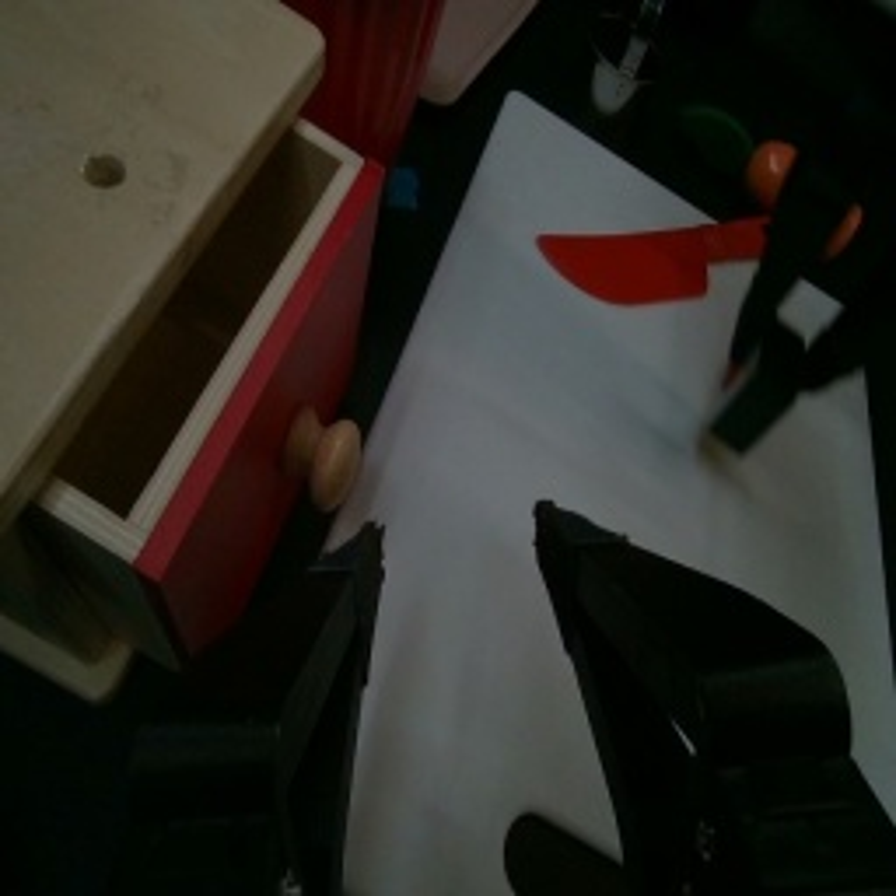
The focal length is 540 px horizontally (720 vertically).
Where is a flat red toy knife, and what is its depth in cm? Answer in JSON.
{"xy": [649, 267], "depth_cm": 32.0}
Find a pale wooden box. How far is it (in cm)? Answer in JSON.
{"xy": [124, 246], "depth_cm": 11.2}
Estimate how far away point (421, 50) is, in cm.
21.3
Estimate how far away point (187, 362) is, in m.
0.209
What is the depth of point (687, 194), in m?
0.368
